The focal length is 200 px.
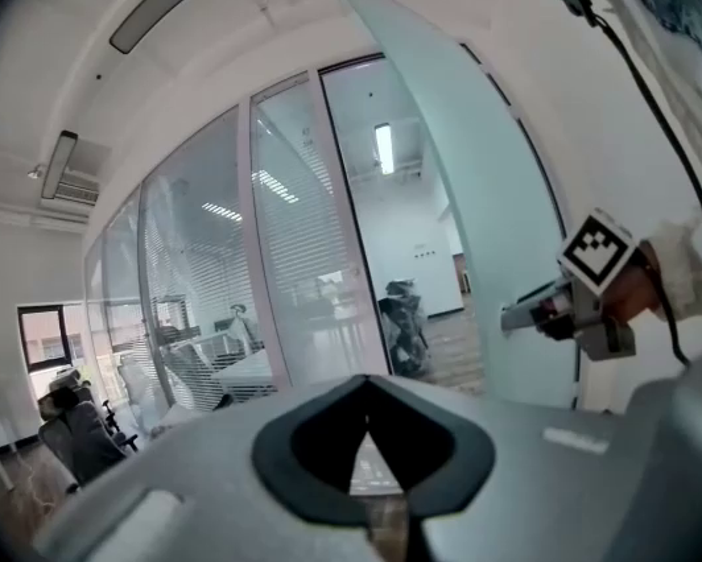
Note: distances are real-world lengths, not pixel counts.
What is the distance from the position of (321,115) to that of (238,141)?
44.2 cm

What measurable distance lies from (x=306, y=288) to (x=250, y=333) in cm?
33.5

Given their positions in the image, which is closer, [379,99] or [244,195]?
[244,195]

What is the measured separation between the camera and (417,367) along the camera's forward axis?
6.089 ft

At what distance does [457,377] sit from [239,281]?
1870 mm

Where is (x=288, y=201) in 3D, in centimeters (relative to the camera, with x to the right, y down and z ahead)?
(-25.4, -32.2, 75.1)

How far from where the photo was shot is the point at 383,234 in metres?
3.895

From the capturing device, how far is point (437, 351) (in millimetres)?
2280

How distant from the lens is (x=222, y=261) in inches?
32.07

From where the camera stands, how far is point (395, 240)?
12.631 feet

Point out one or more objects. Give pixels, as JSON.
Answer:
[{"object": "door", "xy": [480, 209]}]

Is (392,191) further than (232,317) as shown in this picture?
Yes

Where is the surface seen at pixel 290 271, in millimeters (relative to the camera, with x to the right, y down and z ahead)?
(-231, -38, 748)

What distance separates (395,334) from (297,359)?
1.213m

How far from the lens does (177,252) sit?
34.67 inches

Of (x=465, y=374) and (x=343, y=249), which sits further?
(x=465, y=374)

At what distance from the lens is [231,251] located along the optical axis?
0.803m

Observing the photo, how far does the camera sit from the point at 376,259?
3910 mm
